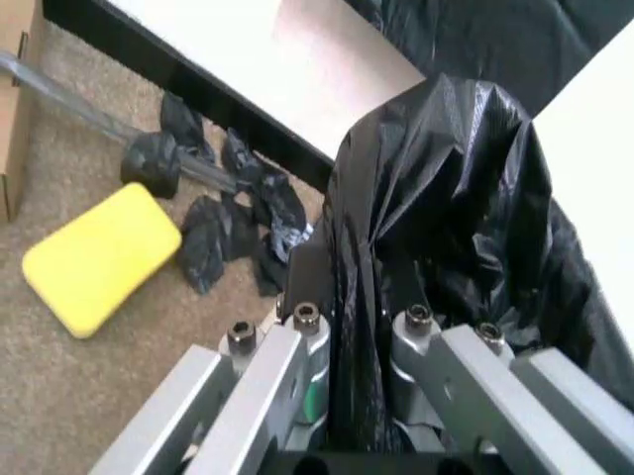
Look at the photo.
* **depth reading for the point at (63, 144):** 32.4 cm.
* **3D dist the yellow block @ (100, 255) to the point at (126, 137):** 9.9 cm.
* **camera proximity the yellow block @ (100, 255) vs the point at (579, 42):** The yellow block @ (100, 255).
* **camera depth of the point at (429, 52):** 35.6 cm.
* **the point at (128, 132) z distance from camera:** 32.9 cm.
